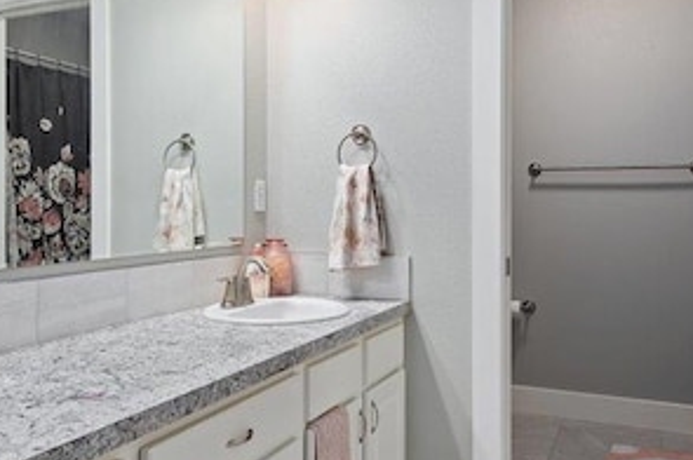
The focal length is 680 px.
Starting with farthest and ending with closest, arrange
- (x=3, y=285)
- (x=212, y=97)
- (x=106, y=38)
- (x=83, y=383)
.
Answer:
(x=212, y=97)
(x=106, y=38)
(x=3, y=285)
(x=83, y=383)

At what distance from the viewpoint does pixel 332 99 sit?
249 centimetres

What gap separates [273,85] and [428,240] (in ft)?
2.72

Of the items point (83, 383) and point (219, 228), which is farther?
point (219, 228)

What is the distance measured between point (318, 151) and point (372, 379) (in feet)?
2.85

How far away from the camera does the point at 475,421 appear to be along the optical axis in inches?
92.2

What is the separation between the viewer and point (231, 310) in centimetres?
213

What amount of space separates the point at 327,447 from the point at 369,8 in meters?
1.51

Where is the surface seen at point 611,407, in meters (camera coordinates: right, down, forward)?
(1.37, 0.92, 3.68)

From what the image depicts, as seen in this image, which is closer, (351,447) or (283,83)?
(351,447)

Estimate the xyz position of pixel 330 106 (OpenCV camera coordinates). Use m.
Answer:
(-0.07, -0.45, 2.50)

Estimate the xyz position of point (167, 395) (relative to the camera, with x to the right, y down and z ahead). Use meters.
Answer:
(-0.31, 0.28, 1.16)

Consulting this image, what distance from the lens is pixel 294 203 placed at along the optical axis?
2.55 metres

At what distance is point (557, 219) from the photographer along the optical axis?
12.6 feet

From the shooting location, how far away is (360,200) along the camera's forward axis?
2350 millimetres

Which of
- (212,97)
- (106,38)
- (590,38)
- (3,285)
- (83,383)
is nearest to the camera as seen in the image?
(83,383)

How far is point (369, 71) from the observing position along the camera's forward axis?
8.01 ft

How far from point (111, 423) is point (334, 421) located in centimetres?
88

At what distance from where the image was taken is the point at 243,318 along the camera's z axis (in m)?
2.07

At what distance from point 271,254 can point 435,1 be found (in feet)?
3.45

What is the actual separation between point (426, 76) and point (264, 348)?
4.04ft

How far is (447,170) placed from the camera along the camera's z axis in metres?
2.36

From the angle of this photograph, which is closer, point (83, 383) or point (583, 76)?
point (83, 383)
